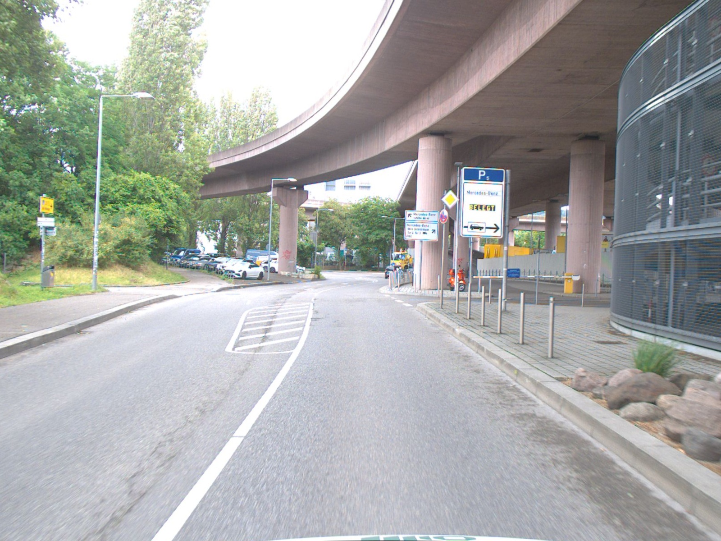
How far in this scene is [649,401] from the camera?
7.11 m

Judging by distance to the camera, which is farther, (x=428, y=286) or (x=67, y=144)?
(x=67, y=144)

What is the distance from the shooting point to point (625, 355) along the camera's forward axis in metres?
11.8

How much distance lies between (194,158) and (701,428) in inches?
2092

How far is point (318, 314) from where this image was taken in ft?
73.2

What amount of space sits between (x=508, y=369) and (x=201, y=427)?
5285 millimetres

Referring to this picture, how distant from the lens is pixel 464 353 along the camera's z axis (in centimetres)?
1313

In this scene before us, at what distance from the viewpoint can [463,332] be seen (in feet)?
51.0

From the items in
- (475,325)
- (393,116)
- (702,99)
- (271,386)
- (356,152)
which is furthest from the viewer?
(356,152)

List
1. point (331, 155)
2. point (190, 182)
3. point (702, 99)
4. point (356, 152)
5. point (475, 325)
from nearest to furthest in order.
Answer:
point (702, 99), point (475, 325), point (190, 182), point (356, 152), point (331, 155)

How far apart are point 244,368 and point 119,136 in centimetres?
4670

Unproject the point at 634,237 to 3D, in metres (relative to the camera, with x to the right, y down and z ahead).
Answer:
(6.07, -0.69, 15.98)

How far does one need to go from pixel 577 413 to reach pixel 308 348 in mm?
6984

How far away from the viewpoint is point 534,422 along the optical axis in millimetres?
7291

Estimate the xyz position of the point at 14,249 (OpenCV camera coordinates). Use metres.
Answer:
(-20.63, -1.17, 43.98)

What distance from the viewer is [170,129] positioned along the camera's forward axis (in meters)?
53.9

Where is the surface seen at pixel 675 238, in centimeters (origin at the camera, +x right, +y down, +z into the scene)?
(594, -57, 1355)

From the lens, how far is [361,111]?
166 ft

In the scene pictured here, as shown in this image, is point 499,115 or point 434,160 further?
point 434,160

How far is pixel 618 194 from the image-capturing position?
714 inches

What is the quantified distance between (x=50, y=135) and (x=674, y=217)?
4273 cm

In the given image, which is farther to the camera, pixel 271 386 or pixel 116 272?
pixel 116 272

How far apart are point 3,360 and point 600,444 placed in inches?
365
